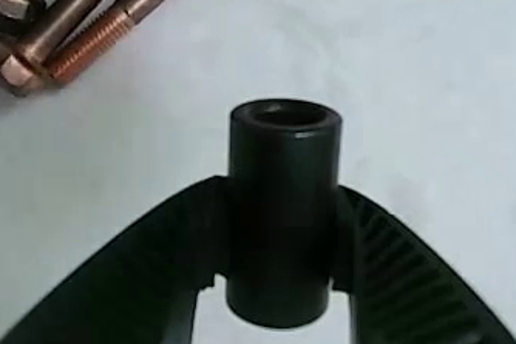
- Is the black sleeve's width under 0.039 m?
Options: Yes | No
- Yes
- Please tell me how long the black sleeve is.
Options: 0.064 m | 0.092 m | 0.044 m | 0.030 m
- 0.044 m
